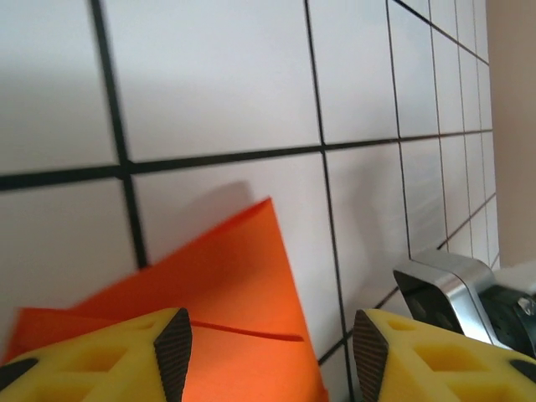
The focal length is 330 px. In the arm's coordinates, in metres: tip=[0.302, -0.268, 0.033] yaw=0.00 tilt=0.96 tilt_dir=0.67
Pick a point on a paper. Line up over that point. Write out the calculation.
Paper: at (226, 285)
Spot straight below the gripper: (219, 309)
Offset right in the image ≈ 0.003 m
Offset up in the image ≈ 0.008 m
Image right, in the arm's axes = (cos(yaw), sin(yaw)) = (cos(0.00), sin(0.00)) = (1.000, 0.000)
Image up, in the arm's axes = (-sin(yaw), cos(yaw)) = (0.000, 1.000)
Move = offset right × image right + offset up × image up = 0.003 × (1.000, 0.000) + 0.008 × (0.000, 1.000) = (0.003, 0.008) m
Goal = tip + move = (0.302, -0.268) + (0.003, 0.008) = (0.305, -0.260) m
Distance to move = √(0.003² + 0.008²) = 0.009 m
Lined up already (within 0.02 m)? 0.009 < 0.02, so yes
